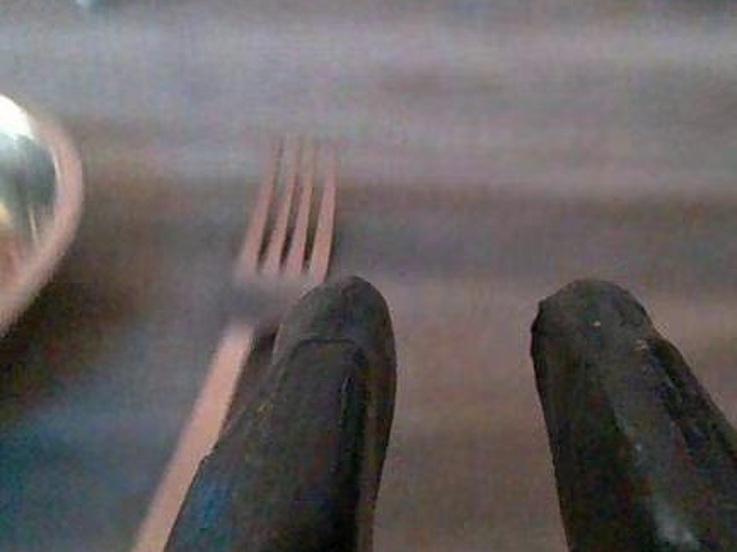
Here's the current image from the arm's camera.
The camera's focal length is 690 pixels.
Query: Need depth of the spot at pixel (362, 268) from the camera.
A) 0.086 meters
B) 0.167 meters
C) 0.045 meters
Result: B)
Query: Find the depth of the spot at pixel (541, 356).
A) 0.098 meters
B) 0.157 meters
C) 0.253 meters
D) 0.061 meters
Result: A)
Query: Please compute the straight-line distance between the spot at pixel (161, 278) and the spot at pixel (586, 295).
A) 0.061 meters
B) 0.109 meters
Result: B)
Query: What is the distance between the spot at pixel (210, 132) and the spot at pixel (613, 406), measured point to point?
A) 0.179 meters
B) 0.350 meters
Result: A)
Query: Determine whether the spot at pixel (161, 278) or the spot at pixel (185, 5) is closer to the camera.
A) the spot at pixel (185, 5)
B) the spot at pixel (161, 278)
Result: B)
Query: Estimate how far from the lens the spot at pixel (210, 132) is.
A) 0.990 meters
B) 0.219 meters
C) 0.466 meters
Result: B)
Query: Tell me how far it is between the spot at pixel (541, 356) and the spot at pixel (362, 268).
A) 0.048 meters
B) 0.031 meters
C) 0.075 meters
Result: C)
